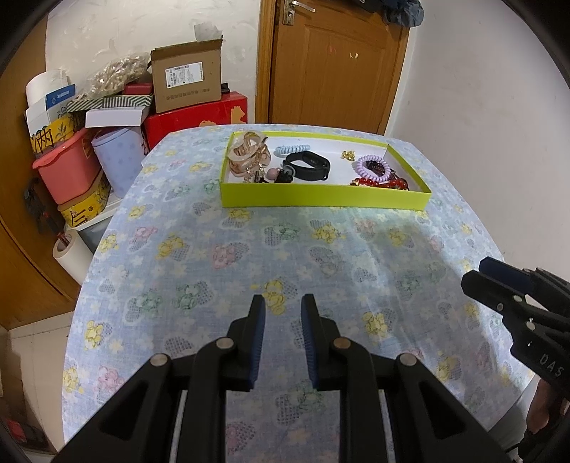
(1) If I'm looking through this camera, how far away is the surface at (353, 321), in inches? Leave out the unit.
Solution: 6.5
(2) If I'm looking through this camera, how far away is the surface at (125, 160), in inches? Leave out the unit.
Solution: 21.9
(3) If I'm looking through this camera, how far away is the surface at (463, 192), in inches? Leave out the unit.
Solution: 35.7
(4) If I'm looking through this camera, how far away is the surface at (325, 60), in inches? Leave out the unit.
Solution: 29.7
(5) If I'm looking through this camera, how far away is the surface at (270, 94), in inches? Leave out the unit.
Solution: 32.9
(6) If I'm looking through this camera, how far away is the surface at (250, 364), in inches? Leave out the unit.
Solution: 2.9
